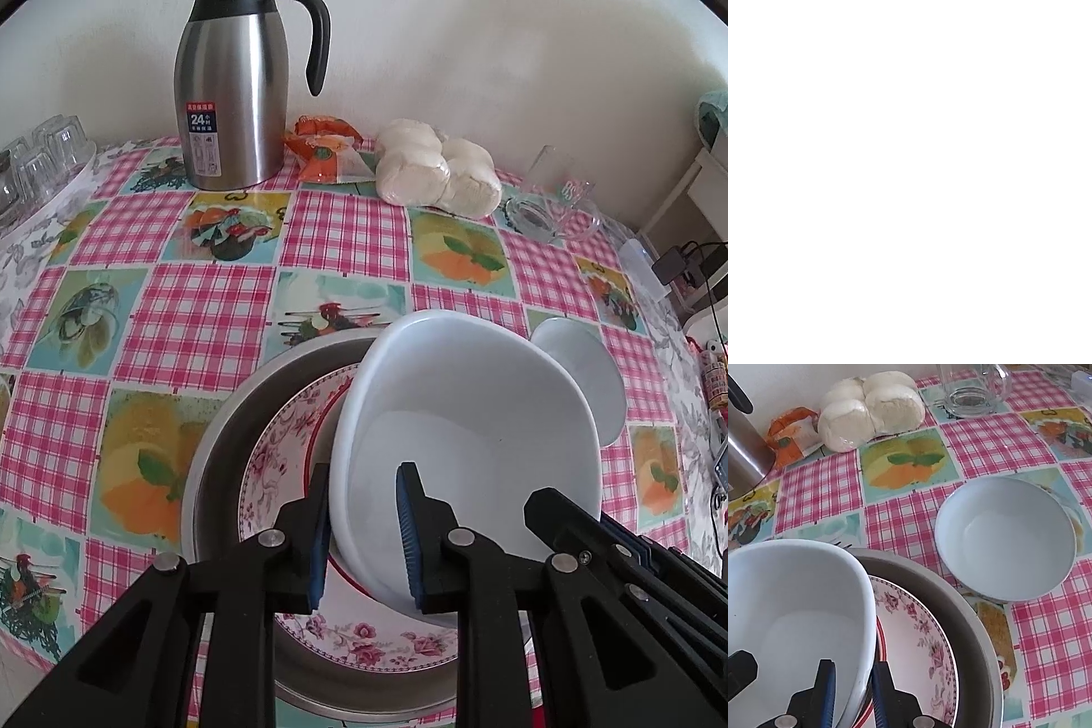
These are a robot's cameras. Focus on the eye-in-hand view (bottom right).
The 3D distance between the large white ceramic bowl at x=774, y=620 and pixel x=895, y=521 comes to seventeen centimetres.
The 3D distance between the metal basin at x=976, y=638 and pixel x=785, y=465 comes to thirty-seven centimetres.
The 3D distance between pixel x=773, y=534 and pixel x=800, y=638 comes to twenty-two centimetres.
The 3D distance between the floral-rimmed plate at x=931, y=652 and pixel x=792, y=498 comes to twenty-nine centimetres.
